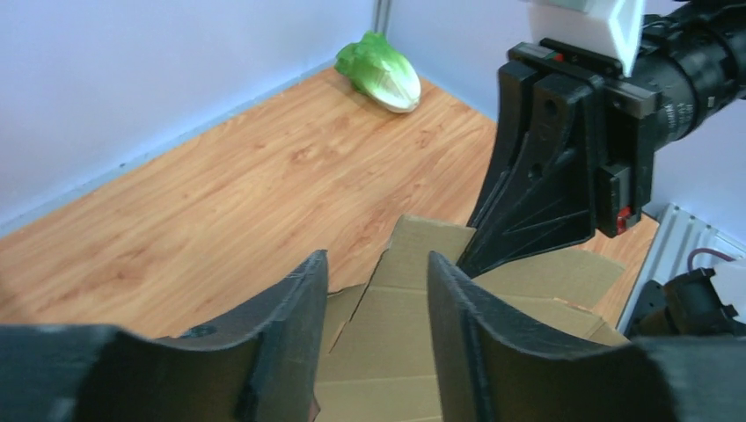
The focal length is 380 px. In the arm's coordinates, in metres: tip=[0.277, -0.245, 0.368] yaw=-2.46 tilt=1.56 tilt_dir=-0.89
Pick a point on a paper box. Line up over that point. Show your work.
Paper box: pixel (376, 382)
Where the gripper would land: (357, 350)
Error right in the image ~ 0.017 m
Error up in the image ~ -0.006 m
Image right, in the arm's axes = (cos(yaw), sin(yaw)) = (cos(-2.46), sin(-2.46)) = (-0.777, -0.630)
Image up, in the arm's axes = (-sin(yaw), cos(yaw)) = (0.630, -0.777)
Move = error right * image right + error up * image up = 0.017 * (-0.777, -0.630) + (-0.006) * (0.630, -0.777) = (-0.017, -0.006) m
Target = tip + move = (0.277, -0.245) + (-0.017, -0.006) = (0.260, -0.251) m
Distance to move = sqrt((-0.017)**2 + (-0.006)**2) = 0.018 m
Lined up before the move (within 0.02 m)? 0.018 < 0.02, so yes
